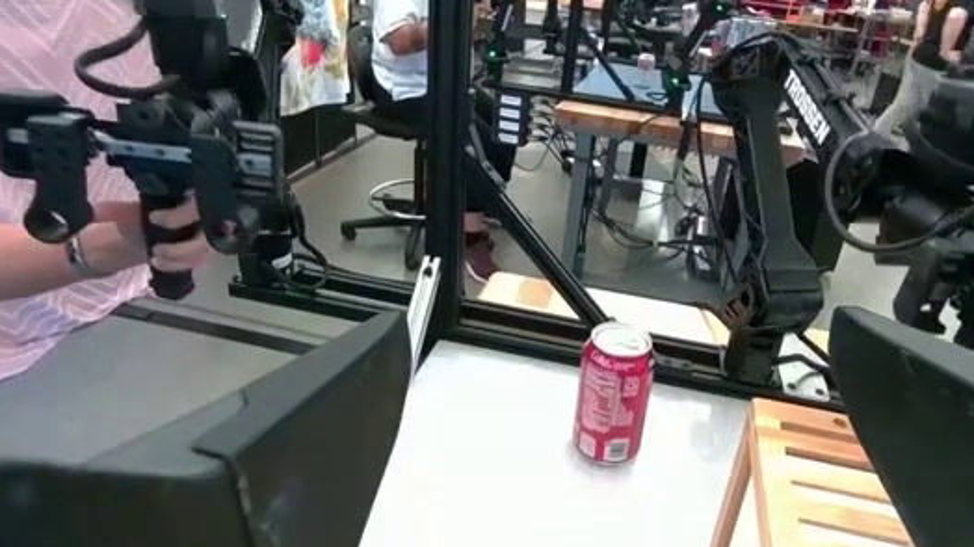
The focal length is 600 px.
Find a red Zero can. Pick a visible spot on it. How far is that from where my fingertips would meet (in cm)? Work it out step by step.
Where the fingertips would meet: at (621, 351), depth ≈ 10.9 cm
Red Zero can: at (619, 348), depth ≈ 52.2 cm
Forward = object depth - fingertip depth = 52.2 - 10.9 = 41.3 cm
Right of the fingertips ≈ 3.9 cm
Down from the fingertips ≈ 6.8 cm
Distance = sqrt(forward^2 + right^2 + down^2) = sqrt(41.3^2 + 3.9^2 + 6.8^2) = 42.0 cm
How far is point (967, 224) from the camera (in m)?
0.388
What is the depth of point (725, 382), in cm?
67.7
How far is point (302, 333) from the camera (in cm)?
205.4
